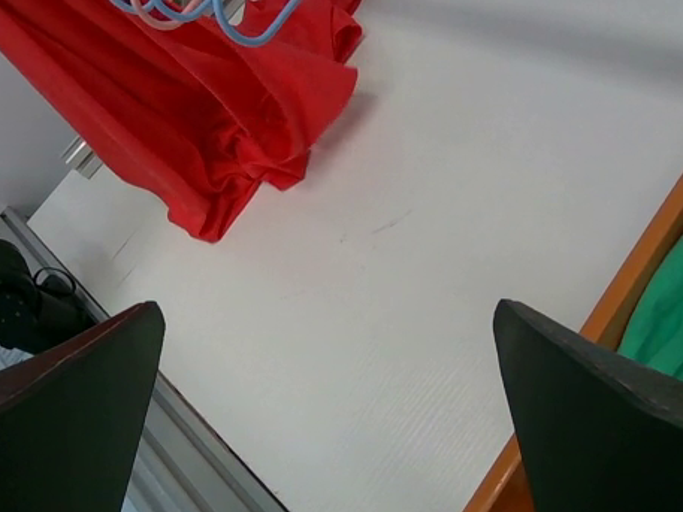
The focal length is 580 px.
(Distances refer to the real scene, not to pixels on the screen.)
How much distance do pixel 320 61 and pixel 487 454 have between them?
1.216 feet

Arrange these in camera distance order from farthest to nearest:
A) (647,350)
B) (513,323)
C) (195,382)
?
(195,382) → (647,350) → (513,323)

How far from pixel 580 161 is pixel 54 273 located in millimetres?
586

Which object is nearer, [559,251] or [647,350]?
[647,350]

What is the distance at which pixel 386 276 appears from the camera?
0.501 metres

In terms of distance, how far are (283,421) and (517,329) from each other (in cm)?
37.6

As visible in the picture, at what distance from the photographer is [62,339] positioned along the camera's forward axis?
598mm

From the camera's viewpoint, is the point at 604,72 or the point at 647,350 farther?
the point at 604,72

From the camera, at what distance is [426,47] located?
611 millimetres

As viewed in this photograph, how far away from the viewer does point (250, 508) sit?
0.455m

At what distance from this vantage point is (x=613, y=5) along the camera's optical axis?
0.530 meters

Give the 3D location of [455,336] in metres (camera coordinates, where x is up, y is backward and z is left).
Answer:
(-0.062, -0.448, -0.087)

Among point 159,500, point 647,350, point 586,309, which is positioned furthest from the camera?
point 159,500

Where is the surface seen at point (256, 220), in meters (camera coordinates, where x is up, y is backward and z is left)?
(0.037, -0.602, 0.088)

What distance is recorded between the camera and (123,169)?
0.547 m

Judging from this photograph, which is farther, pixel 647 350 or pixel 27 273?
pixel 27 273

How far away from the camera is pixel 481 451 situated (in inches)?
15.79

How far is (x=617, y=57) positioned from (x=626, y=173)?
12.2 cm

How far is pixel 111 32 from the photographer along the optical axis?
1.502ft

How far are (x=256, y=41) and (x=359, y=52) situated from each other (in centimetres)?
18.0

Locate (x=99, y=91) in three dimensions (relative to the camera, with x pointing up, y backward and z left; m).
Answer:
(0.136, -0.476, 0.201)

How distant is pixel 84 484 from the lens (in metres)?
0.104
